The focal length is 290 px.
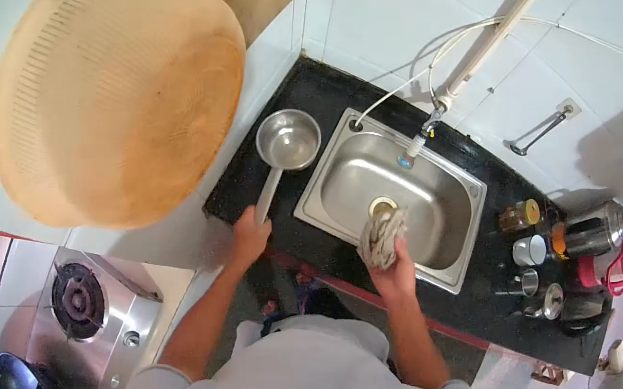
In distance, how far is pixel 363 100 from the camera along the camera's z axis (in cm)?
80.1

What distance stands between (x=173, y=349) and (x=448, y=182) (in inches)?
35.31

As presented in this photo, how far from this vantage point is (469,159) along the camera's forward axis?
2.655 feet

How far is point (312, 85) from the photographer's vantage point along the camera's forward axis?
796 mm

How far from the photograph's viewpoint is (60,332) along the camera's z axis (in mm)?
522

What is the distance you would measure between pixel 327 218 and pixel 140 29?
61.5 cm

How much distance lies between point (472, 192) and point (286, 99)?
0.61m

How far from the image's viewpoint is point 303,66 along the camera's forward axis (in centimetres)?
79.1

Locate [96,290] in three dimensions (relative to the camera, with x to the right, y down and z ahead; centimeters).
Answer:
(-57.1, 25.4, 59.1)

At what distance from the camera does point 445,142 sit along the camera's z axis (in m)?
0.81

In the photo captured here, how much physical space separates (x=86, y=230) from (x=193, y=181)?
15.6cm

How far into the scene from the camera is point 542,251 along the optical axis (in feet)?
2.13

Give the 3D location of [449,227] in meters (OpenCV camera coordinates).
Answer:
(0.462, 0.108, 0.892)

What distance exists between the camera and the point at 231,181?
2.293ft

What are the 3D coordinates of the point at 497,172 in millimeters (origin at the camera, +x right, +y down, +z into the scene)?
(596, -75, 795)

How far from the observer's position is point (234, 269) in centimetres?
50.5
